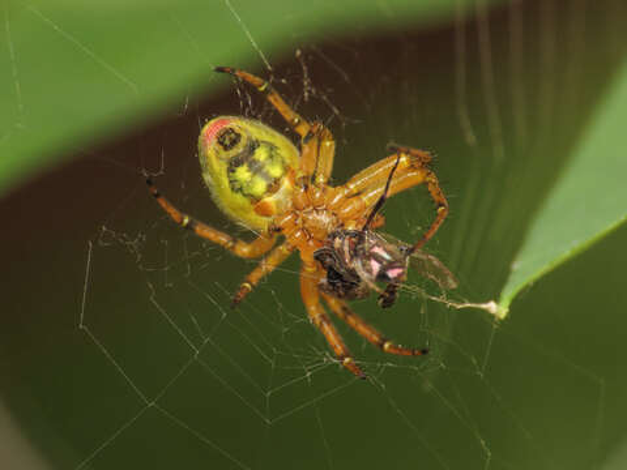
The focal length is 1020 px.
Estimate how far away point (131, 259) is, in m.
0.037
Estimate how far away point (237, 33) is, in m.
0.035
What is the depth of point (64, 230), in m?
0.037
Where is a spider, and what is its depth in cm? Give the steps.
Pixel: (306, 210)
Endpoints: (209, 122), (426, 351)
Size in the image = √((426 − 209)² + (351 − 122)²) = 315 px
Actual size ≈ 1.1 cm
Distance from the camera = focal length × actual size ÷ size in the image = 1020 × 1.1 ÷ 315 = 3.6 cm
